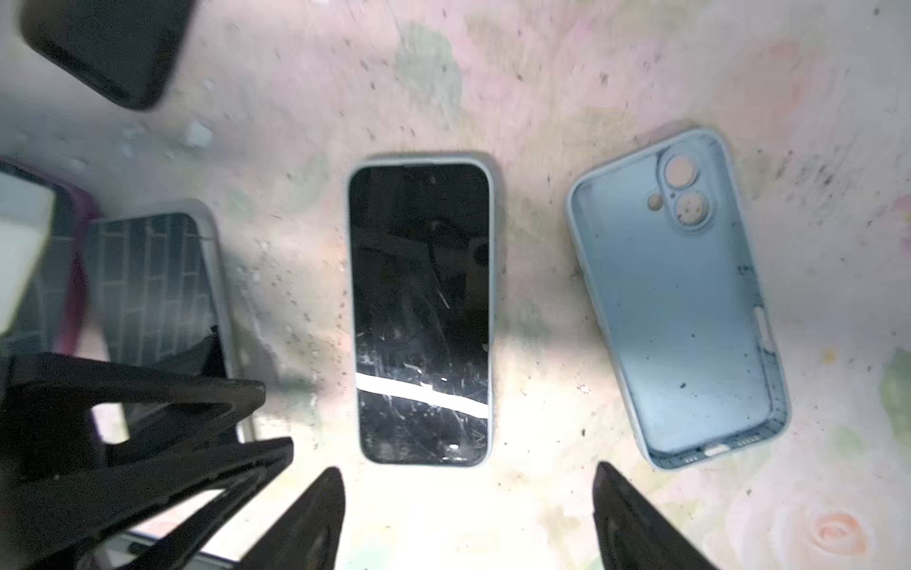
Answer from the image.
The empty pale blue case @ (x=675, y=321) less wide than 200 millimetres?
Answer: yes
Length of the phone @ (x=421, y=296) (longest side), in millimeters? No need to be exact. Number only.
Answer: 156
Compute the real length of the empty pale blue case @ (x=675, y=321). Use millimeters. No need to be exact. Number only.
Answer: 157
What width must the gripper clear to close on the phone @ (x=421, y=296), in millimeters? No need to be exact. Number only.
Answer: 76
